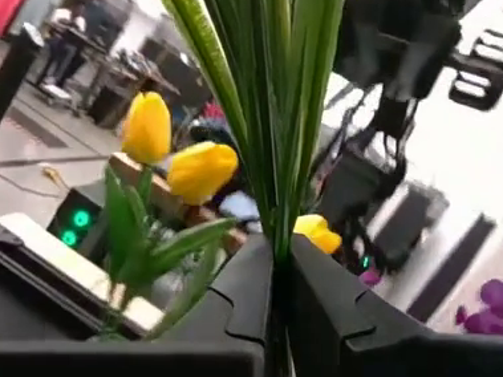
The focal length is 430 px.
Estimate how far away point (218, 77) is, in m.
0.095
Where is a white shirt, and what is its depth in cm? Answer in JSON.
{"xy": [60, 15], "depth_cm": 525.7}
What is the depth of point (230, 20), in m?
0.090
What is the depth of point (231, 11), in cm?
9.0
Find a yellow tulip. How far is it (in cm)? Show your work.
Position in the image: (146, 137)
Opposite edges: (124, 128), (170, 128)
Span in pixels = 170 − 124 = 46 px
Actual span ≈ 3.2 cm
Depth = focal length × actual span ÷ span in pixels = 430 × 3.2 ÷ 46 = 29.9 cm
